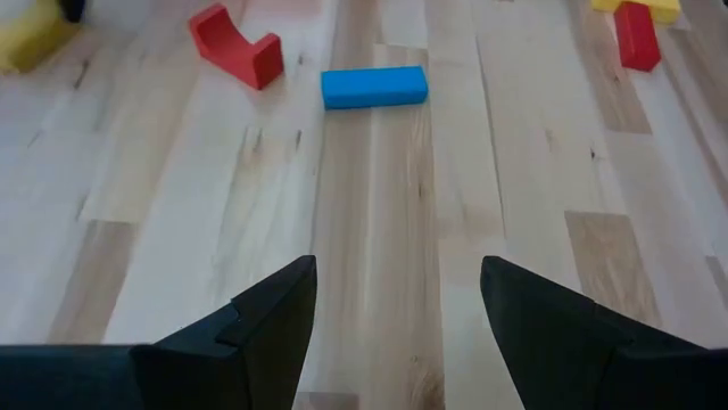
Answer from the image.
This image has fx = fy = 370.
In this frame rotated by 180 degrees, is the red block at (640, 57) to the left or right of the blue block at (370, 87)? left
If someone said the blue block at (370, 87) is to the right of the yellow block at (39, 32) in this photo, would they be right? yes
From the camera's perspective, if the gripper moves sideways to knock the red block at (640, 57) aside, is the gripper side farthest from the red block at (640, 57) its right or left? left
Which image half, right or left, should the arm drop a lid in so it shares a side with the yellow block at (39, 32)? left
